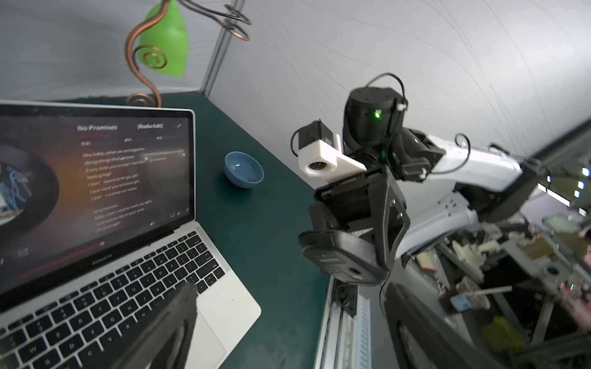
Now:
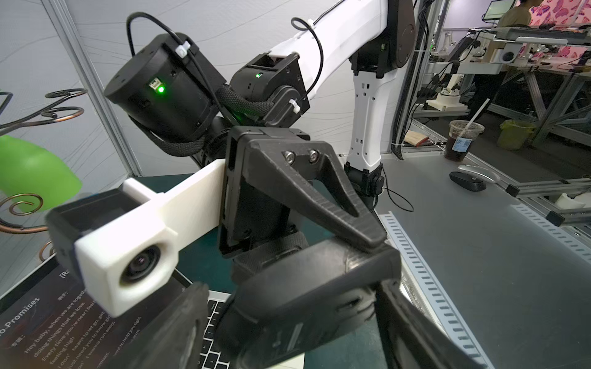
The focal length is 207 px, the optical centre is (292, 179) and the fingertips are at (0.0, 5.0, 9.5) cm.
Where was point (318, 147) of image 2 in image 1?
[404, 215]
